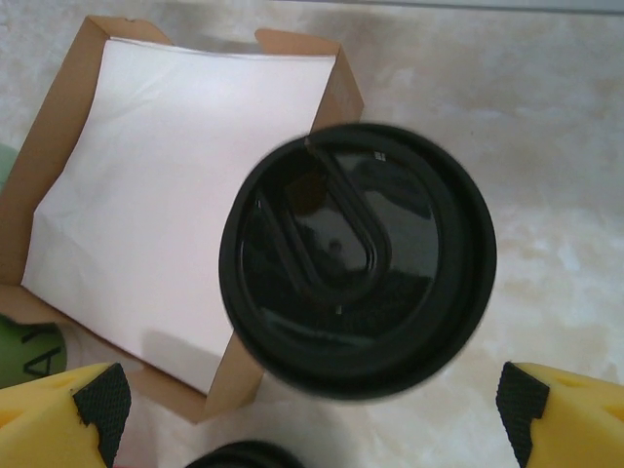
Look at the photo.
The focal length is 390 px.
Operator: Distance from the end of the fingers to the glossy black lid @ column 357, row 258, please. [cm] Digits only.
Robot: 3.5
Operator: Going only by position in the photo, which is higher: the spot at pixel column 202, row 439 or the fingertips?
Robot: the fingertips
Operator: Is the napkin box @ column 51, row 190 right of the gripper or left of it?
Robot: left
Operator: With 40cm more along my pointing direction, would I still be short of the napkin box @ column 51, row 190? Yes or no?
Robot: no
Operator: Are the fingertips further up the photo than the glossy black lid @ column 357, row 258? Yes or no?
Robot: no
